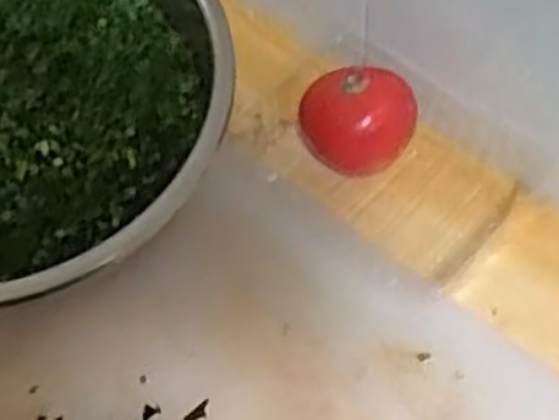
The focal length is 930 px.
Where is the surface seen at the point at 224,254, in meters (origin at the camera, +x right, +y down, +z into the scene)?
(-0.031, 0.025, 0.529)

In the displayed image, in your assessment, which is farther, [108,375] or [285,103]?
[285,103]

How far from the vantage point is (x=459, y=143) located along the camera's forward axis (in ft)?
1.847

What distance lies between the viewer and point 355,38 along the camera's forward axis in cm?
56.5

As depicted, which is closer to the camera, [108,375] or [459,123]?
[108,375]

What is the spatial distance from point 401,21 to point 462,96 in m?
0.058

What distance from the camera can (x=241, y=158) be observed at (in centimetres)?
56.2

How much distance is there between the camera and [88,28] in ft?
1.772

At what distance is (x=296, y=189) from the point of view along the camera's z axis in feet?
1.805

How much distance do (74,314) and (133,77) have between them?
0.137 meters

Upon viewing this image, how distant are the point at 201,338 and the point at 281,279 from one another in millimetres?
56

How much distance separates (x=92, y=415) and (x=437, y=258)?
209 mm

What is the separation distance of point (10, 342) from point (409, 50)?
11.12 inches

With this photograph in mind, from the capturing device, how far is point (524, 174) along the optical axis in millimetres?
546

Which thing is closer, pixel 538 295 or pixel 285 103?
pixel 538 295

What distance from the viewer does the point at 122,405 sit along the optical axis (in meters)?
0.496

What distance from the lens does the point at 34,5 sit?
1.819 ft

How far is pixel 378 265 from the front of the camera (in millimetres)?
528

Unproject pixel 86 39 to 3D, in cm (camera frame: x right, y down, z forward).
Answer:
(-11.0, -9.7, 53.4)

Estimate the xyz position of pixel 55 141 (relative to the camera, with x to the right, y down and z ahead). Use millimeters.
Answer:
(-120, -37, 504)

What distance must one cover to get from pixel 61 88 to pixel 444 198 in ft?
0.748
